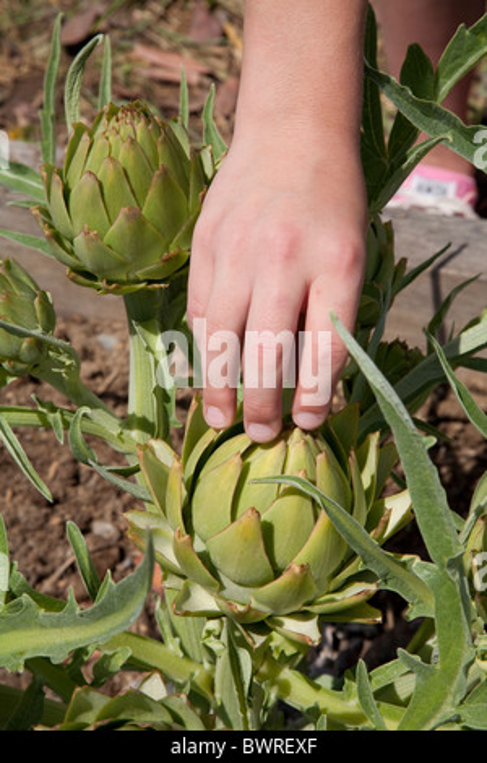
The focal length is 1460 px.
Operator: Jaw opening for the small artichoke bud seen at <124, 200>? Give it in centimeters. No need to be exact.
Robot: 9
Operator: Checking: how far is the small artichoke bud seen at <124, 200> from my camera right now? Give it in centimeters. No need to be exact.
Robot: 70
